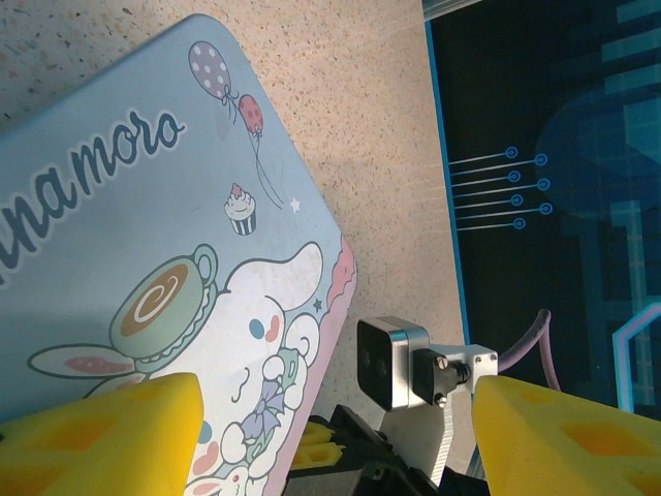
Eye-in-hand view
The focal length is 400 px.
**Checking: how far is the point at column 494, row 184 from my camera right now?**
63.6 cm.

**how far is the point at column 585, row 89 from the point at column 271, row 200 in real life**
59.4 cm.

**Give me the depth of the point at column 124, row 142.**
9.7 cm.

**From this vantage point, how far off is the point at column 517, row 440?**
7.4 cm.

**How do the point at column 271, row 200 and the point at column 610, row 27 compare, which is closer to the camera?**
The point at column 271, row 200.

**Now find how far the point at column 494, row 184 is from the point at column 610, row 27.**
24.7 cm.

**Estimate the distance between the camera and the point at column 585, row 89.**
55.4 cm.

**From the camera's point of view, is the point at column 571, row 233 more than 100 cm away? Reply YES or NO.**
NO.

